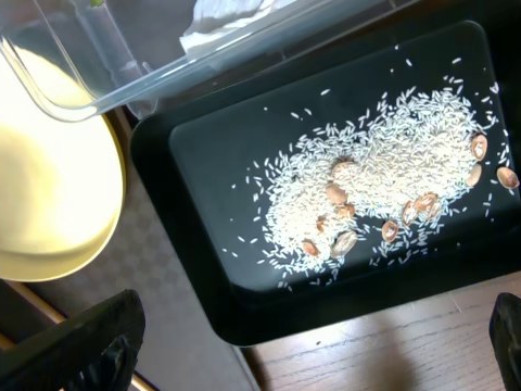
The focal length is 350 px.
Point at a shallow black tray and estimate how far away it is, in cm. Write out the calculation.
Location: (199, 142)
Edges: (321, 51), (393, 304)
Span in pixels = √((393 − 321)² + (304 − 51)²) = 263 px
True span ≈ 20.1 cm
Depth = focal length × true span / span in pixels = 350 × 20.1 / 263 = 26.7 cm
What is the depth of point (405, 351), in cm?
32.0
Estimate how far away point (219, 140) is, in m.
0.274
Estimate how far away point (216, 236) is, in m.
0.295
